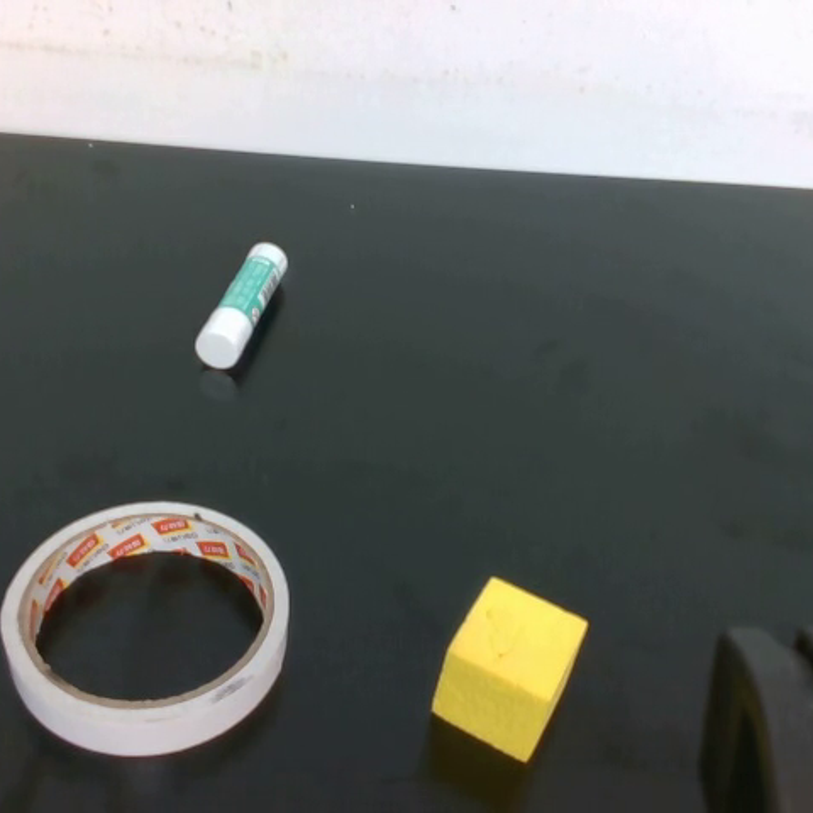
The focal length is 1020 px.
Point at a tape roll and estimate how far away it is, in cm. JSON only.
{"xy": [183, 720], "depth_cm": 32.2}
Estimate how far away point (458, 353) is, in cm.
50.4
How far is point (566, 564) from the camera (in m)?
0.405
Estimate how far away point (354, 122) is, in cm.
64.8
